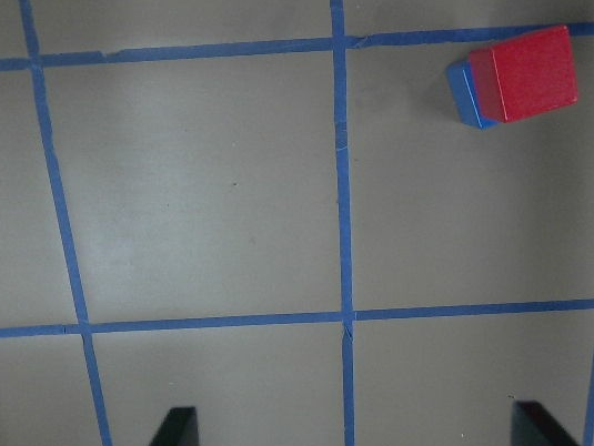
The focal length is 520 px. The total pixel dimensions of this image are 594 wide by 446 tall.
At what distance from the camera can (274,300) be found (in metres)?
0.475

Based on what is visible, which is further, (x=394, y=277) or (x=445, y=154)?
(x=394, y=277)

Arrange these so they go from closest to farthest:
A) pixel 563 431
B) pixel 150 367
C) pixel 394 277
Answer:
1. pixel 563 431
2. pixel 394 277
3. pixel 150 367

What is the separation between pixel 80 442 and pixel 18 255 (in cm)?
20.2

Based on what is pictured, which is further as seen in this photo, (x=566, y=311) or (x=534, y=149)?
(x=566, y=311)

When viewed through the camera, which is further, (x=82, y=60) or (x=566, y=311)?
(x=566, y=311)

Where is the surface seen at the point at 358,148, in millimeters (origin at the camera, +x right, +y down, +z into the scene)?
(52, -63, 435)

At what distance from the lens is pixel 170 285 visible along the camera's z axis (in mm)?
474

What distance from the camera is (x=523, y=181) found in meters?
0.439

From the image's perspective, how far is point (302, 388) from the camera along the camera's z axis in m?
0.501

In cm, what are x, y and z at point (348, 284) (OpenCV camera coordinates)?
(4.7, 5.6, 46.9)

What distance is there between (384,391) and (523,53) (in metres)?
0.329

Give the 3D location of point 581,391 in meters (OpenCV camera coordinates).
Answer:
(0.278, 0.165, 0.493)

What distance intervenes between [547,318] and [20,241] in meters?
0.485

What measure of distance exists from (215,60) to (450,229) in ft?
0.802

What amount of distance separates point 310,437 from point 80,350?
240 millimetres

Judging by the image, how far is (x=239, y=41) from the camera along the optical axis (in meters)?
0.415

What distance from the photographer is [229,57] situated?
16.47 inches

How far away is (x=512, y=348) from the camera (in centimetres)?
48.3

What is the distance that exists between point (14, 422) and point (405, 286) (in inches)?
16.14

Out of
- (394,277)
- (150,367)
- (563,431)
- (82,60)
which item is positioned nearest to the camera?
(563,431)

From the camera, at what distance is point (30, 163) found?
447 millimetres

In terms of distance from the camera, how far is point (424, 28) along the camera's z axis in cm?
40.8
